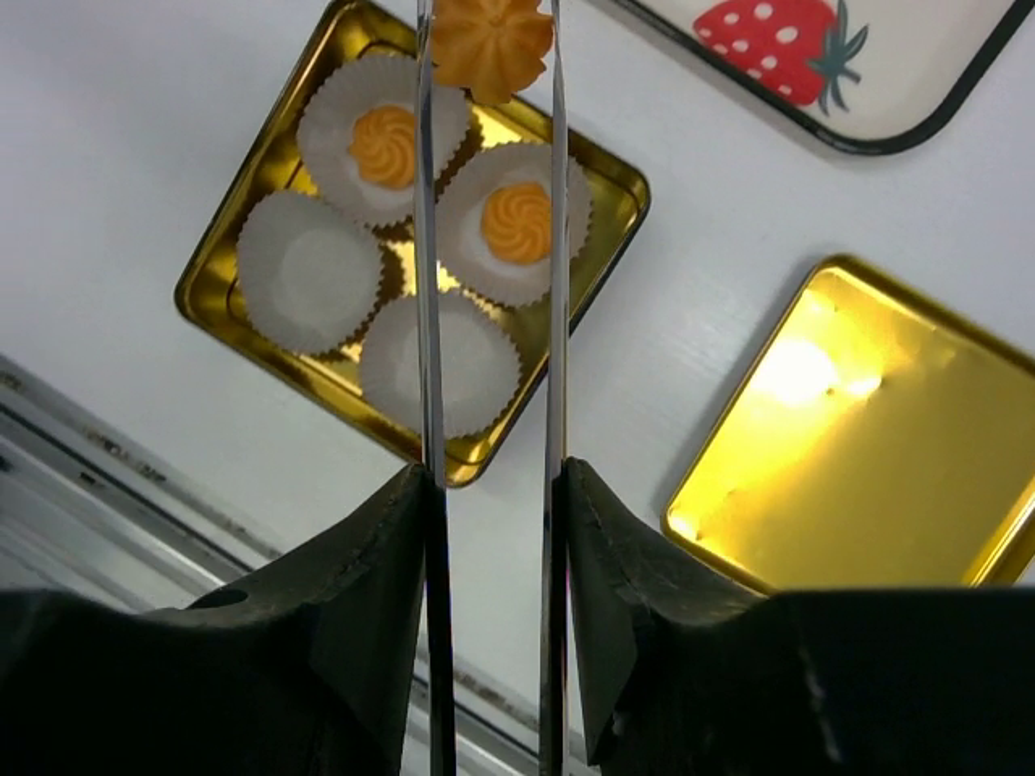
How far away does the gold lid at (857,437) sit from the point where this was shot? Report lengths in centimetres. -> 33.4 centimetres
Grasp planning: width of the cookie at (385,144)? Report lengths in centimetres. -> 3.3 centimetres
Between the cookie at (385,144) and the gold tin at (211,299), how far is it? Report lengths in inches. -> 4.6 inches
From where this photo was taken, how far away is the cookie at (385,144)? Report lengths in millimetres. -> 321 millimetres
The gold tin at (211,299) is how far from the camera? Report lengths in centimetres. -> 31.3 centimetres
